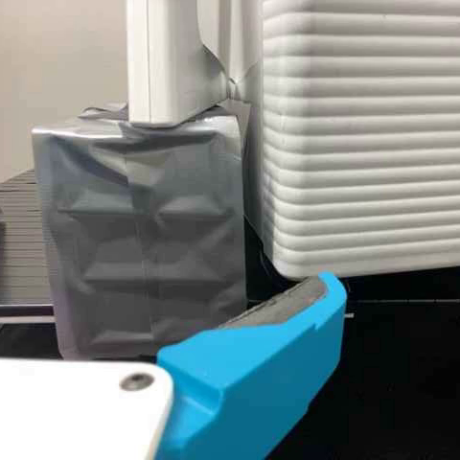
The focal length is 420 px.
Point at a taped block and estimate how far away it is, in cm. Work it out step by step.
Pixel: (138, 230)
Endpoints: (43, 239), (243, 226)
Span in the image = √((243 - 43)² + (239 - 226)²) = 200 px
Actual span ≈ 9.4 cm
Depth = focal length × actual span / span in the image = 420 × 9.4 / 200 = 19.7 cm
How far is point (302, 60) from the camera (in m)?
0.167
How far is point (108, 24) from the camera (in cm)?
83.8
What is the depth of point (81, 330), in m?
0.220
